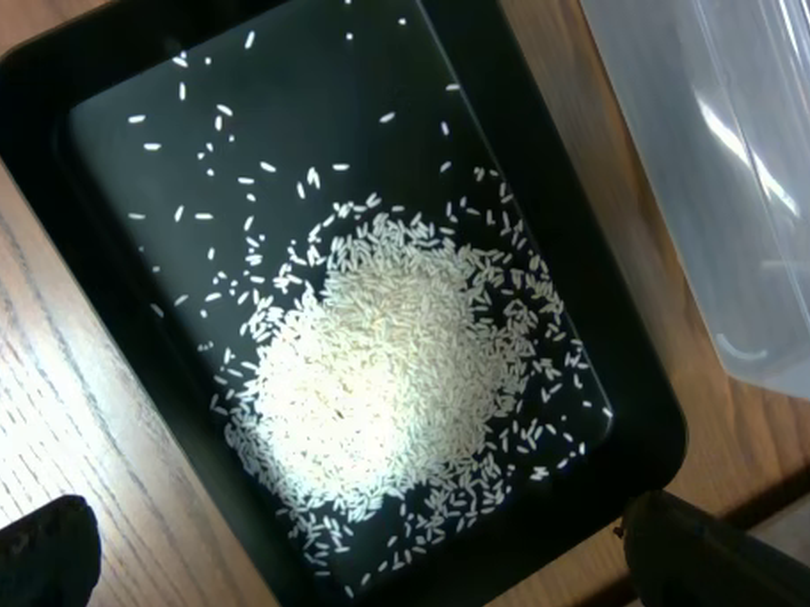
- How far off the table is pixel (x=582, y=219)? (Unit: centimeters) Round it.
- 3 cm.
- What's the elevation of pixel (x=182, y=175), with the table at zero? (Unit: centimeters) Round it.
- 0 cm.
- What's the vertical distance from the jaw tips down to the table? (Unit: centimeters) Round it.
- 16 cm.
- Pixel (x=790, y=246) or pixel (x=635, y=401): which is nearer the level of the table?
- Pixel (x=635, y=401).
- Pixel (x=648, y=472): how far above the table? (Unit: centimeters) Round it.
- 3 cm.
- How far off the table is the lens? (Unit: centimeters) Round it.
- 25 cm.
